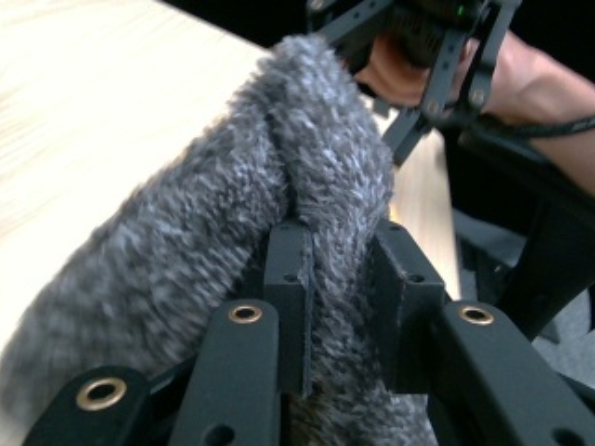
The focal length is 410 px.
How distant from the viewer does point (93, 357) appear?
0.092 meters

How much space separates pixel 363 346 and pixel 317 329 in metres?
0.011

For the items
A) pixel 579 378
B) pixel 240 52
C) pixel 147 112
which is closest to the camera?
pixel 147 112

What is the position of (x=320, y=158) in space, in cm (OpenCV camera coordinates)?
(0.5, -1.4, 8.9)

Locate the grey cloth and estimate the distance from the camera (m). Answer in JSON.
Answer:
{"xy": [212, 231], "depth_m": 0.092}

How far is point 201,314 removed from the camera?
0.305 feet

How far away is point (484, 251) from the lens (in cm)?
152.8

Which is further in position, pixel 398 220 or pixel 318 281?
pixel 398 220

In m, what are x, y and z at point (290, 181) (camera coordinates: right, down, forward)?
(-0.001, -0.010, 0.093)

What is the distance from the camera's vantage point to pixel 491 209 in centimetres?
133.9

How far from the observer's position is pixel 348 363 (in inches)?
3.39

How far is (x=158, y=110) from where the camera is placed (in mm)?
321

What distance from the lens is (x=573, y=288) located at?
0.425 metres

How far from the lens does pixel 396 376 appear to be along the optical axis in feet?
0.251

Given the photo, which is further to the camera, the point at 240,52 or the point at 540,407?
the point at 240,52

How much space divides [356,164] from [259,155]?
0.071ft

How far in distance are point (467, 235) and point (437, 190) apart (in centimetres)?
123.4

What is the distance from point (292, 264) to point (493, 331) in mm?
36
